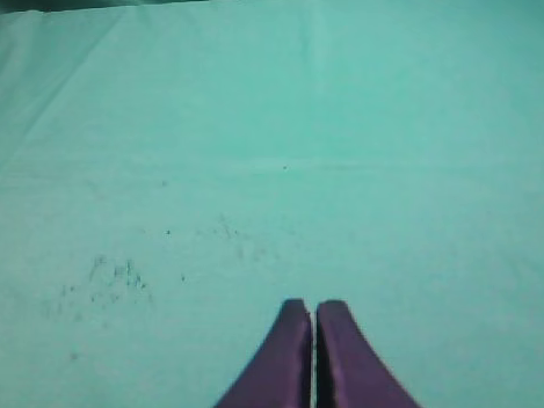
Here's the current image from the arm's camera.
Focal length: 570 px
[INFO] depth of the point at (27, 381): 11.7 in
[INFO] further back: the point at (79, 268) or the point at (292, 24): the point at (292, 24)
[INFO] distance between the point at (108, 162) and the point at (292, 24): 10.3 in
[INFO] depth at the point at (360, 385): 3.3 in
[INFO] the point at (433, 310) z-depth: 11.3 in
